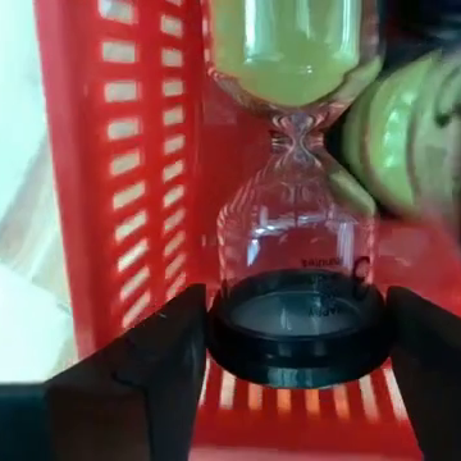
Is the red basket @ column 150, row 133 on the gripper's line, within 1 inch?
no
